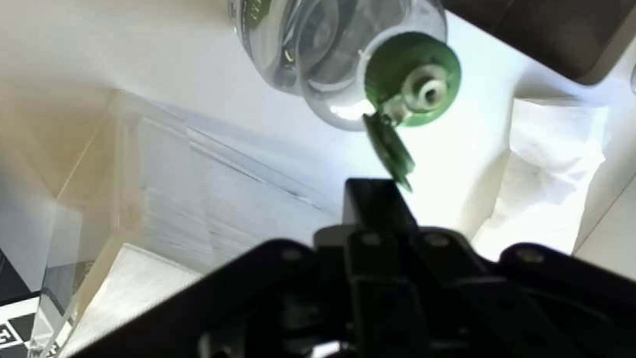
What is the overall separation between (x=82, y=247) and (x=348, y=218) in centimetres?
18.4

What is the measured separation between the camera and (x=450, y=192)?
0.49m

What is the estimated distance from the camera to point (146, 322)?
96mm

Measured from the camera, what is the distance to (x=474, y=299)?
10.2cm

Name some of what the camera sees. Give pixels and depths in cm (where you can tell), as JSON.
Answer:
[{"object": "green cap", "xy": [409, 72], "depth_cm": 17.8}, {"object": "clear dish-soap bottle", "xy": [269, 10]}]

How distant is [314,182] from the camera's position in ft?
1.47

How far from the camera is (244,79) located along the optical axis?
39.1 cm

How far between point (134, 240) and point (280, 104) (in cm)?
20.0

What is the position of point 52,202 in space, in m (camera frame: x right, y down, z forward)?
(-0.189, 0.017, 0.389)

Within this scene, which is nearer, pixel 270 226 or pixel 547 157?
pixel 270 226

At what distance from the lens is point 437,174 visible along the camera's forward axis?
18.78 inches

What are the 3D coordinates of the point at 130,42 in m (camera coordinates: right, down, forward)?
(-0.122, -0.088, 0.357)

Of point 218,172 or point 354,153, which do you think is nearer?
point 218,172

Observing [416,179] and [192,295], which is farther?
[416,179]

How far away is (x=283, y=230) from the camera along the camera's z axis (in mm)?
364

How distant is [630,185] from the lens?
1.803 ft

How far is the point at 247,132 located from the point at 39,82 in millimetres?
144

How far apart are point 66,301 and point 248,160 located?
0.595ft
